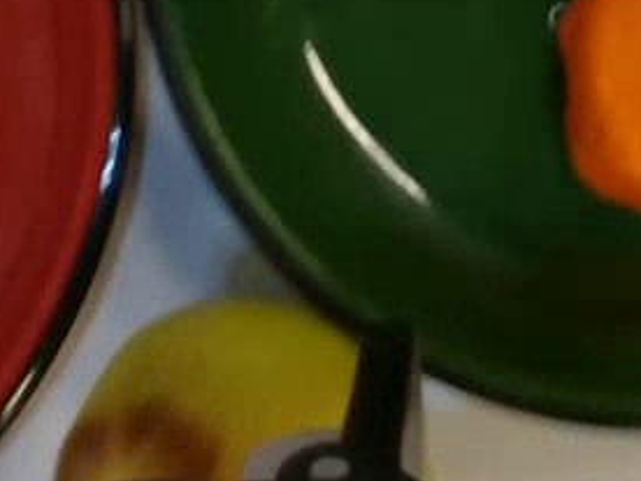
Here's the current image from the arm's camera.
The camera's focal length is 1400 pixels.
Q1. Say whether the point at column 528, row 463 sits closer to the lens than the point at column 179, row 356 does.
A1. No

Q2. please estimate depth for the point at column 386, row 189
Measure in m.
A2. 0.320m

Q3. Guess how far the point at column 31, row 465 is from the lens. Measure in m.
A3. 0.343m

Q4. What's the as-the-crow-flies distance from the point at column 528, row 463 to the point at column 179, row 356, in m?
A4. 0.091m

Q5. Estimate the distance from the camera to the point at column 10, row 45. Measure in m.
A5. 0.344m

Q6. Work out how far the point at column 340, row 89 is from the camera's viewpoint. Measure in m.
A6. 0.327m

